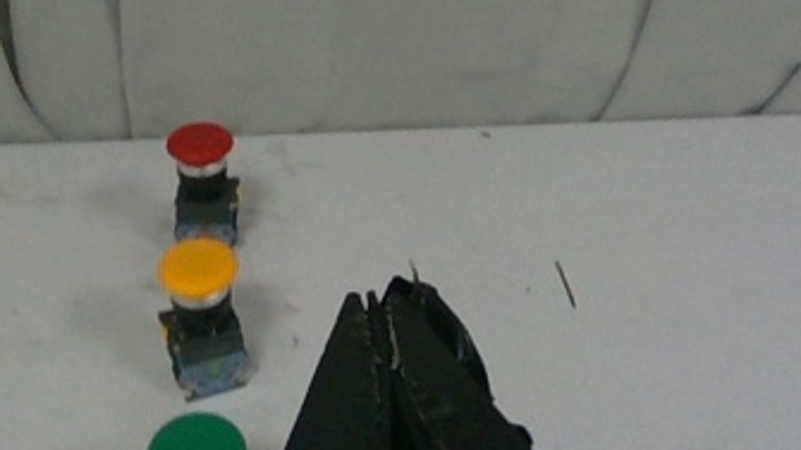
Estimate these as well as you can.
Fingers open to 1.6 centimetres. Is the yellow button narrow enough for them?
No.

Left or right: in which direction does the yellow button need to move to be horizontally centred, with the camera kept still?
Right.

